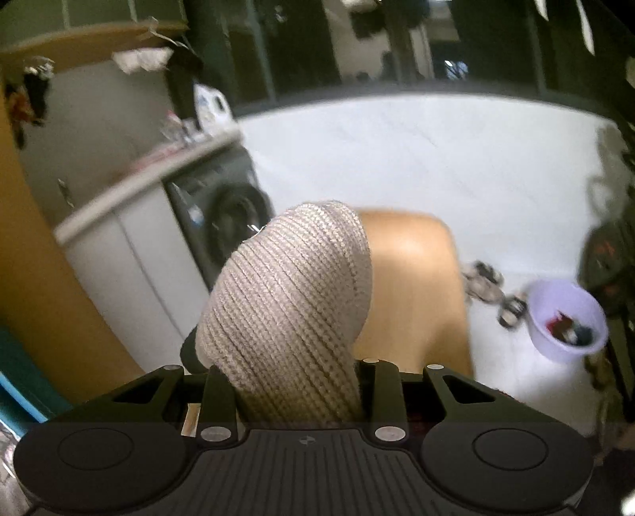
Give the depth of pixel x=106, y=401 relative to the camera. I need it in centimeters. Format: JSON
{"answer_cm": 6.1}

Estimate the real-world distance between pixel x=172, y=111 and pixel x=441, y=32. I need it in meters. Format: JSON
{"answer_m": 1.565}

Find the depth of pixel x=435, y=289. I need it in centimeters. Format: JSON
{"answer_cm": 50.8}

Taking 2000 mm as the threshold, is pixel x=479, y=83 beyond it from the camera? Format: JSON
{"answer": false}

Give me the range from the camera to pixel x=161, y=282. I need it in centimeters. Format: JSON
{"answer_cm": 118.5}

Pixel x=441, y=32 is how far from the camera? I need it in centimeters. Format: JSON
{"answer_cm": 96.0}

